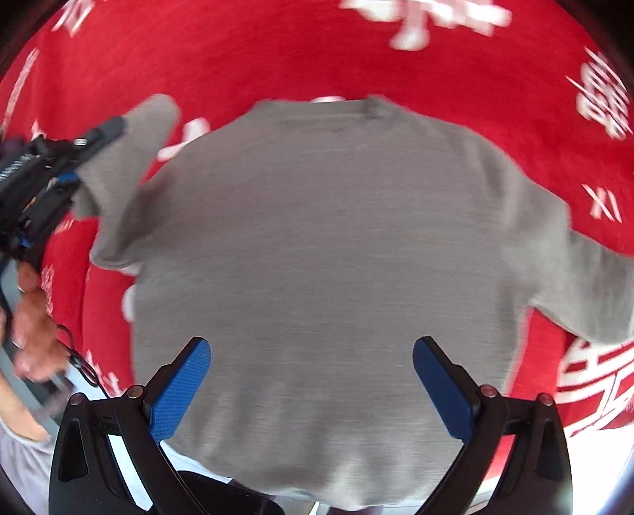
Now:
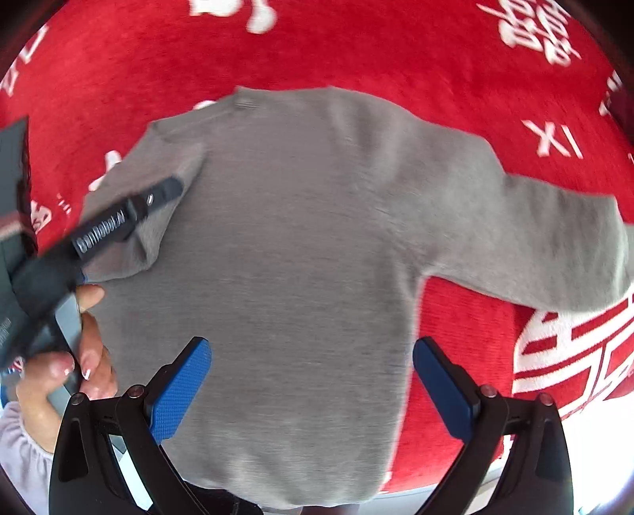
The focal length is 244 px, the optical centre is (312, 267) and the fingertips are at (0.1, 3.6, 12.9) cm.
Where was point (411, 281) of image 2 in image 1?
[521, 307]
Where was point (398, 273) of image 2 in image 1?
[514, 300]
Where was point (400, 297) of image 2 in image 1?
[514, 319]
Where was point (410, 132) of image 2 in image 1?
[519, 184]
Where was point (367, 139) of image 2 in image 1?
[493, 184]
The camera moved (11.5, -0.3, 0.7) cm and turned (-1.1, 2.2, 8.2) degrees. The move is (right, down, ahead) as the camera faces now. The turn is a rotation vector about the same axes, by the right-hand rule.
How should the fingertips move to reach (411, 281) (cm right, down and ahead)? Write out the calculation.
In image 1: (521, 307)
Lens distortion: too large to triangulate
Depth by eye ≈ 15.5 cm
Right of the camera ≈ 6.7 cm
Down from the camera ≈ 0.9 cm
Offset = (right, down, depth) − fingertips = (6.7, 0.9, 15.5) − (0.1, 3.6, 12.9) = (6.6, -2.7, 2.6) cm
Would closing now pinch that exact spot? no
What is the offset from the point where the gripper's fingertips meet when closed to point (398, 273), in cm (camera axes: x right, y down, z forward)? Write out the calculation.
In image 1: (514, 300)
Lens distortion: too large to triangulate
Depth by eye ≈ 15.8 cm
Right of the camera ≈ 5.8 cm
Down from the camera ≈ 0.4 cm
Offset = (right, down, depth) − fingertips = (5.8, 0.4, 15.8) − (0.1, 3.6, 12.9) = (5.7, -3.2, 2.9) cm
Would closing now pinch that exact spot? no
